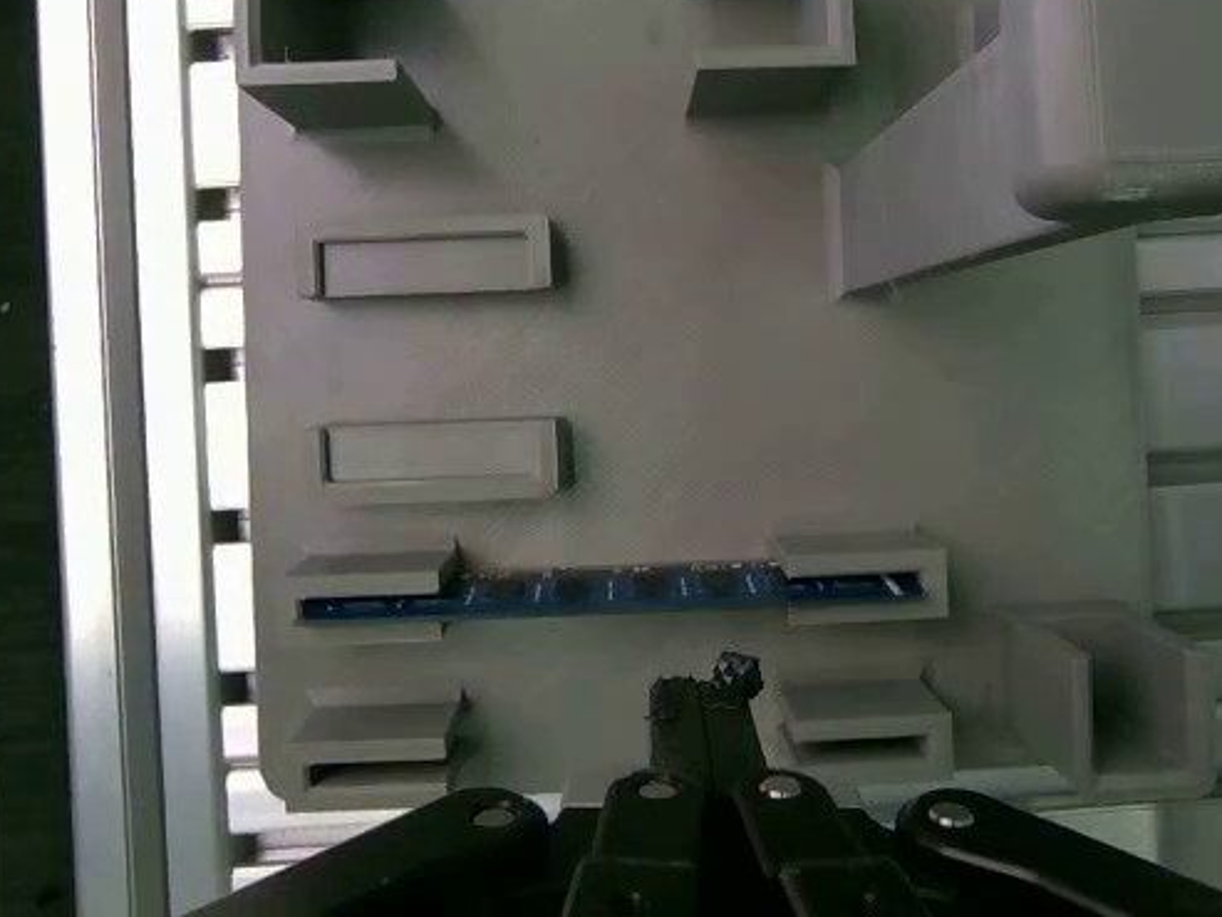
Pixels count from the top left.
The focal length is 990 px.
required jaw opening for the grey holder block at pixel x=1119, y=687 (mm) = 43
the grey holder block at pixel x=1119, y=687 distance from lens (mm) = 221
